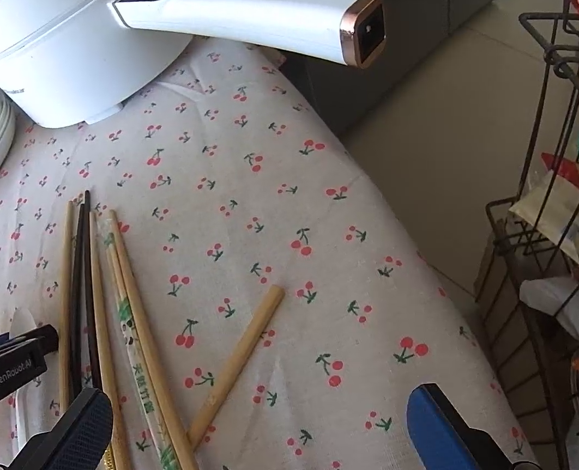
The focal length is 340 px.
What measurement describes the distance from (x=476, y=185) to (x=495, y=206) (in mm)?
305

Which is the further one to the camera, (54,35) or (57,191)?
(57,191)

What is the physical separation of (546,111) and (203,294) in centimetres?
79.0

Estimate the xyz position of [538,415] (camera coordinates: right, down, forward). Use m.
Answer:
(0.213, 0.144, 0.266)

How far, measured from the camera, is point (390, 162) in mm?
652

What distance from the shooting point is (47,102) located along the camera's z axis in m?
0.318

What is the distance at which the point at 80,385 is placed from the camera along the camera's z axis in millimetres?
223

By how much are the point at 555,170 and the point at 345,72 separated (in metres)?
0.394

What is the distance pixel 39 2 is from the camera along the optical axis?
0.229 meters

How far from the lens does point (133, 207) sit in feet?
0.947

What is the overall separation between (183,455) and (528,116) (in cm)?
80.3

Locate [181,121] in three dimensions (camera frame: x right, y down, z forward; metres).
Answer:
(-0.090, -0.098, 0.326)

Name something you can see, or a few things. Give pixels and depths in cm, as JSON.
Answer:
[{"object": "chopsticks", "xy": [106, 343], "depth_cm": 23.0}]

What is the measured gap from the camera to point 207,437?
191 mm

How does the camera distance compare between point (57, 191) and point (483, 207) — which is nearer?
point (57, 191)

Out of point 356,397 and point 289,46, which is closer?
point 356,397

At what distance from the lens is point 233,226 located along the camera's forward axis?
25.9 centimetres

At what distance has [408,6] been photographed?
0.591 meters
